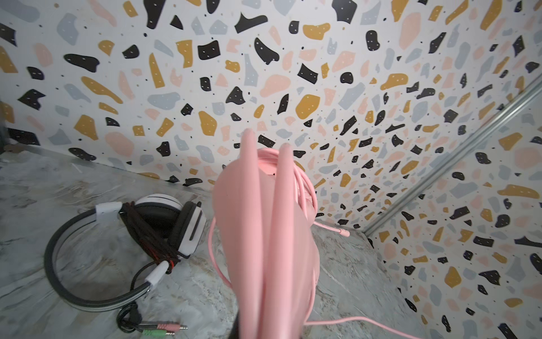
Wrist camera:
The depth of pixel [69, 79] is 0.354 m.
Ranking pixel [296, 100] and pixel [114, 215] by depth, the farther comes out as pixel [296, 100].
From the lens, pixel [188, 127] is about 0.458 m away.
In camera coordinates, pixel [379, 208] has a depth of 0.841 m.
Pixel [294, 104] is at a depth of 0.477 m.
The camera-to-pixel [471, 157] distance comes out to 0.677 m.
